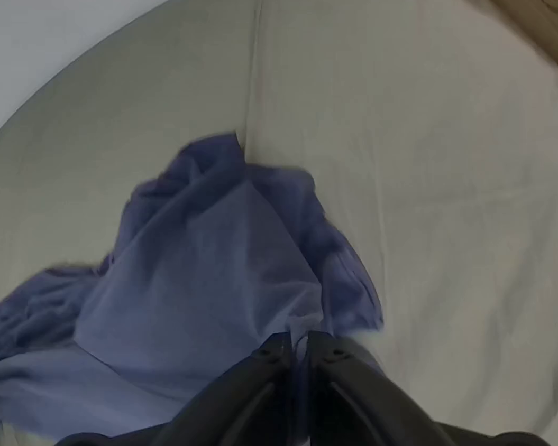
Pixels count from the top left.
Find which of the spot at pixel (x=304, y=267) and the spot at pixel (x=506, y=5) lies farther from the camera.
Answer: The spot at pixel (x=506, y=5), I'd say.
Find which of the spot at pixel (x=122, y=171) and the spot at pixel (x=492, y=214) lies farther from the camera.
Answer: The spot at pixel (x=122, y=171), I'd say.
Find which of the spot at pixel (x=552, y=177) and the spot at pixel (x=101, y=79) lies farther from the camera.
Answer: The spot at pixel (x=101, y=79), I'd say.
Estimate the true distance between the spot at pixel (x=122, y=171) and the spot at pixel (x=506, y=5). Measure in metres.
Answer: 0.511 metres
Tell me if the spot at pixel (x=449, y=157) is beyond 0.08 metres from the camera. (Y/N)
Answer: Y
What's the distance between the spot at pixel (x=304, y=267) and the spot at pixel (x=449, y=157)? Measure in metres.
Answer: roughly 0.138 metres
